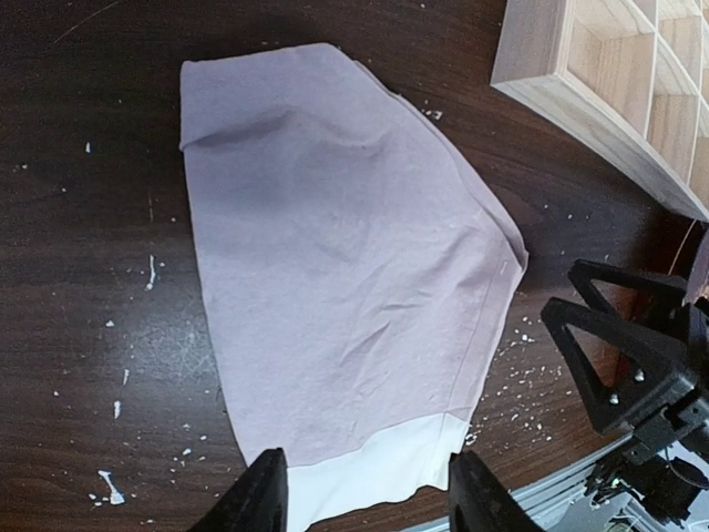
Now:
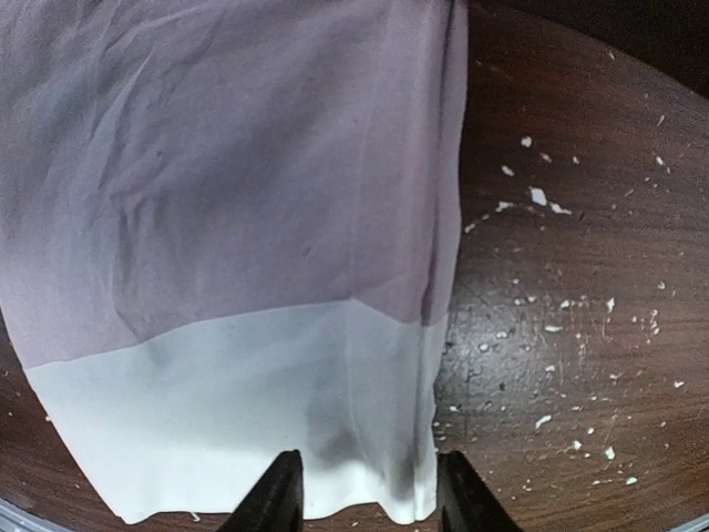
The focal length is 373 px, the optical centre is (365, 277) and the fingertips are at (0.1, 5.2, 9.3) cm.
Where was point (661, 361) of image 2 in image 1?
[561, 385]
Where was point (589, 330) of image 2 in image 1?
[534, 379]
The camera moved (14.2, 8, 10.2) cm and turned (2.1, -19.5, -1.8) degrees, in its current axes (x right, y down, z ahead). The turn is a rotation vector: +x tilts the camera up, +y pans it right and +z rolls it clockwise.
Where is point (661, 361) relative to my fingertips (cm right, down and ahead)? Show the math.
Same point in image 1: (561, 385)
Lens distortion: large, but it has little effect on this depth
Corrected for the turn = (561, 385) rotated by (-2.1, 19.5, 1.8) degrees = (768, 446)
Shift in x = 768 - 661 = 107 px
Pixels from centre = 768 - 365 = 403 px
Depth = (focal length * move right - pixels from centre * move ahead) / shift = (373 * 14.2 - 403 * 10.2) / 107 = (5296.6 - 4110.6) / 107 = 1186 / 107 = 11.1 cm
Right of the camera ≈ 11.6 cm
Down from the camera ≈ 3.3 cm
Offset = (right, down, depth) - fingertips = (11.6, 3.3, 11.1) - (0.1, 5.2, 9.3) = (11.5, -1.9, 1.8) cm
Between the fingers? no
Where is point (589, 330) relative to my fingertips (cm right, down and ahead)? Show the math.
Same point in image 1: (534, 379)
Lens distortion: too large to triangulate
Depth ≈ 10.5 cm
Right of the camera ≈ 7.3 cm
Down from the camera ≈ 1.7 cm
Offset = (right, down, depth) - fingertips = (7.3, 1.7, 10.5) - (0.1, 5.2, 9.3) = (7.2, -3.5, 1.2) cm
Between the fingers? no
